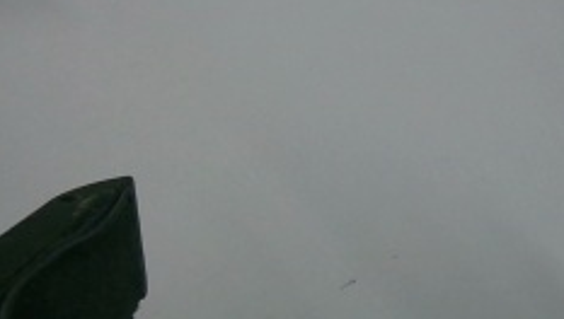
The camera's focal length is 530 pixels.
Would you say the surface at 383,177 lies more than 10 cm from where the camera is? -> yes
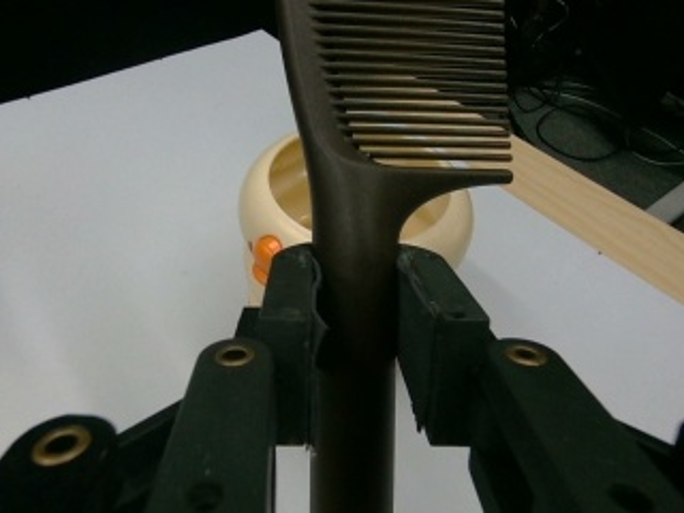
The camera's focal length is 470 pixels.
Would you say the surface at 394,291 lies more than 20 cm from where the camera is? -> no
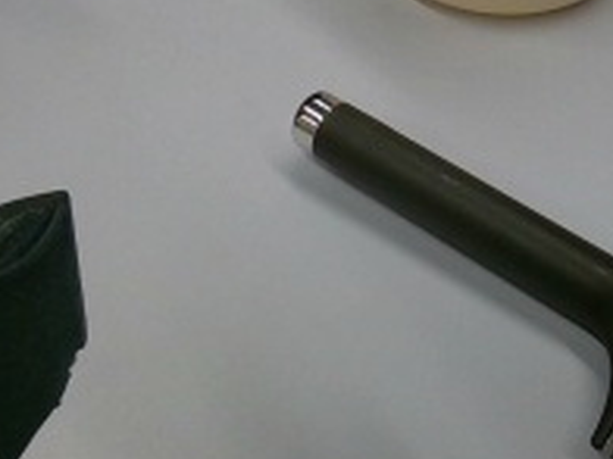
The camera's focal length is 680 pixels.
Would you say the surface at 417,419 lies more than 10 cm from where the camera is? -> yes
